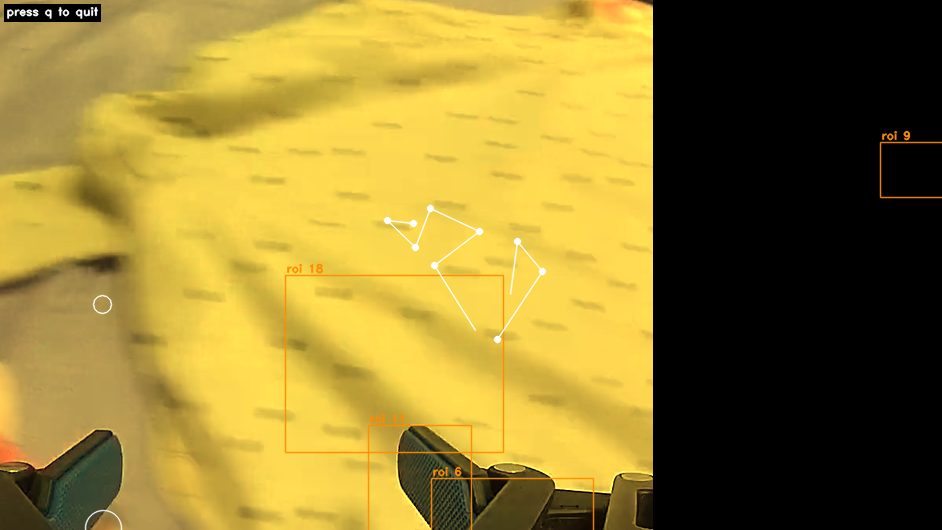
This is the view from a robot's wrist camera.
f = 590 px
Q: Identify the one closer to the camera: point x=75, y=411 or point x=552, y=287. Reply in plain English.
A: Checking point x=75, y=411 against point x=552, y=287, the one with less depth is point x=75, y=411.
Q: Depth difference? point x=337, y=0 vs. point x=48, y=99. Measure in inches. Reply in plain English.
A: Depth-wise, point x=337, y=0 exceeds point x=48, y=99 by 2.8 inches.
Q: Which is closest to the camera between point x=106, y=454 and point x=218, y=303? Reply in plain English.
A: Of point x=106, y=454 and point x=218, y=303, the one in front from the camera's view is point x=106, y=454.
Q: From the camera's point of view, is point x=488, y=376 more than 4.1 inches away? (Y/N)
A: Y.
